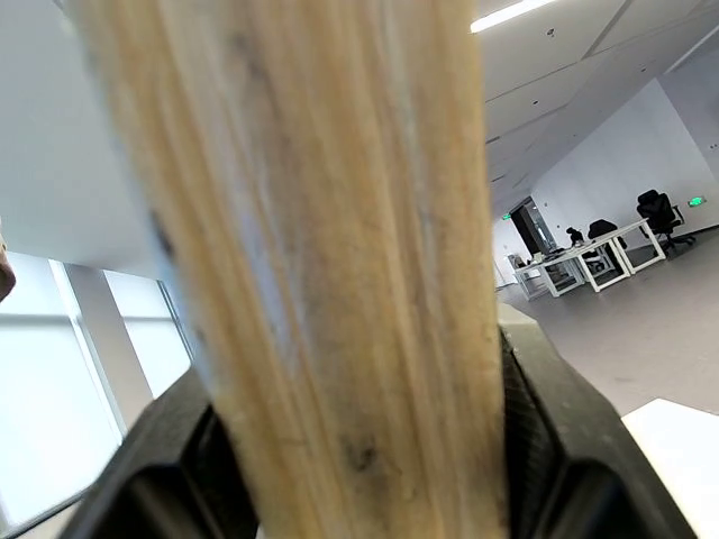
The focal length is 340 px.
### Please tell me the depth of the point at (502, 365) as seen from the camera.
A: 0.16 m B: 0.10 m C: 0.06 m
C

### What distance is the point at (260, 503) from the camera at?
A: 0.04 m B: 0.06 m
B

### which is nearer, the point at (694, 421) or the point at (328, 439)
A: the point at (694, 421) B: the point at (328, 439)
B

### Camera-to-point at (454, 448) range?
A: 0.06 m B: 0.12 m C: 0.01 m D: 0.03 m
A

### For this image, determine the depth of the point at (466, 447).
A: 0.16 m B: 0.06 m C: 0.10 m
B

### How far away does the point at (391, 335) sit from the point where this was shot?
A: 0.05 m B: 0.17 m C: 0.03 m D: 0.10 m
A

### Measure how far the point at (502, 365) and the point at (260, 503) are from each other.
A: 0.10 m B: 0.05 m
B

